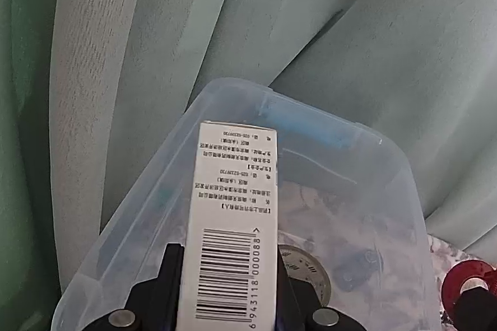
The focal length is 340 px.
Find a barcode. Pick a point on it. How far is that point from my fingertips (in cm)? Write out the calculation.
Where the fingertips would meet: at (218, 253), depth ≈ 13.1 cm
Barcode: at (226, 276), depth ≈ 8.2 cm
Ahead = object depth - fingertip depth = 8.2 - 13.1 = -4.9 cm
Right of the fingertips ≈ 0.2 cm
Down from the fingertips ≈ -0.7 cm
Total distance = √(ahead² + right² + down²) = √((-4.9)² + 0.2² + (-0.7)²) = 5.0 cm
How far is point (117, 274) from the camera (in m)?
0.167
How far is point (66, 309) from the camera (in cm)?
13.1
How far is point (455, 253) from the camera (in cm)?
44.3
